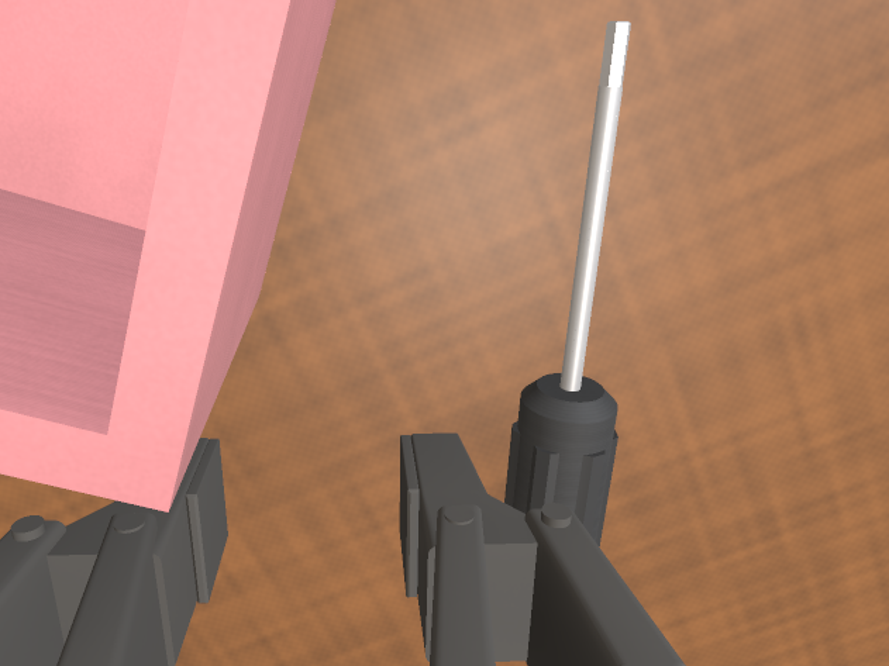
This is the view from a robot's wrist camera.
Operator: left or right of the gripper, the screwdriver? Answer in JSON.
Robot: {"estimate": "right"}
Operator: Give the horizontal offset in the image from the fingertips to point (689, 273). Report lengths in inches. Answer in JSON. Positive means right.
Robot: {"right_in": 3.1}
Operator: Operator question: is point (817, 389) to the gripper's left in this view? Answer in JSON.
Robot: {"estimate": false}
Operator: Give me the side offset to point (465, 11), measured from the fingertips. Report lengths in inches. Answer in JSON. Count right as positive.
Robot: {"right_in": 1.2}
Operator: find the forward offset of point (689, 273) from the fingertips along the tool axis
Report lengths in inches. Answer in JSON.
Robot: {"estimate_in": 0.5}
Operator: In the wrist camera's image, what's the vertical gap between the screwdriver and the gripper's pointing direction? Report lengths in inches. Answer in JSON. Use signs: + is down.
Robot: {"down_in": -0.7}
